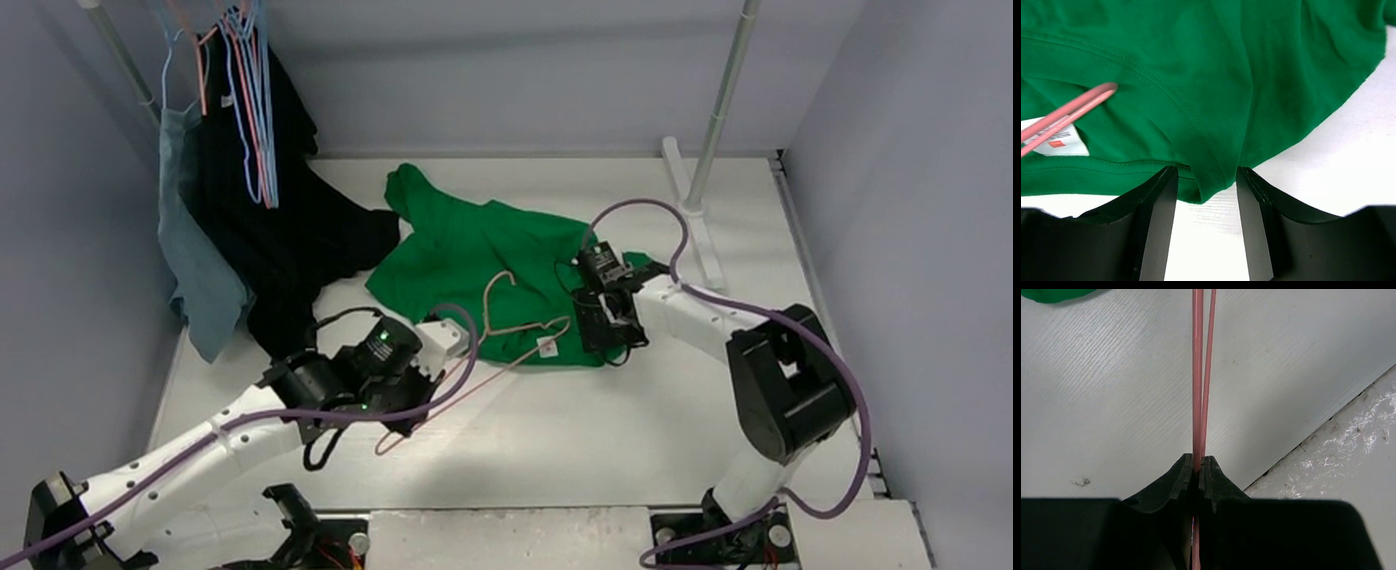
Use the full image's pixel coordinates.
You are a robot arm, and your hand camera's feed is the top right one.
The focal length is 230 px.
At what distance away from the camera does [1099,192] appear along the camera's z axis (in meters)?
0.160

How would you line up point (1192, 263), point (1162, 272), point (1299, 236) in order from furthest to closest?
point (1192, 263) → point (1162, 272) → point (1299, 236)

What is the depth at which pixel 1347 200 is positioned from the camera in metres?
0.191

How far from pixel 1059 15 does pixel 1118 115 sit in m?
0.058

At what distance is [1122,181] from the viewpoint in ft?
0.520

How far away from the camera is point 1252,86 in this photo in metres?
0.134

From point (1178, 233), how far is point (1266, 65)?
14.8 cm

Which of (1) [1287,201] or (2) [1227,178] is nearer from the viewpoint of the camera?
(1) [1287,201]

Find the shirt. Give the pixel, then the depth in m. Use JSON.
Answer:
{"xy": [1225, 71], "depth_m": 0.129}

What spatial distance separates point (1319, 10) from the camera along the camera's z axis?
116 mm

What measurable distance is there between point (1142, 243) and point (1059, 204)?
13.6cm

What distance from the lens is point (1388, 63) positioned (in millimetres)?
140

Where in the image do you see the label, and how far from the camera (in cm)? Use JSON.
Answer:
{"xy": [1056, 141], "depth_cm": 14.4}

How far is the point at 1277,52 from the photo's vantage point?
0.413ft

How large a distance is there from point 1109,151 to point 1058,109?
0.126 feet

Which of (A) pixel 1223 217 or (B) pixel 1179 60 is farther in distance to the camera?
(A) pixel 1223 217

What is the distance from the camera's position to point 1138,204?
0.083 m

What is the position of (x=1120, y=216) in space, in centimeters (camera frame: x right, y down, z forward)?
(-2.6, 2.3, 6.9)

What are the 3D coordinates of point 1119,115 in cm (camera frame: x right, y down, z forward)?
(-5.3, -1.5, 14.2)

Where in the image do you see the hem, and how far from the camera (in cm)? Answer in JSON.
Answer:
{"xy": [1203, 181], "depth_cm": 15.5}
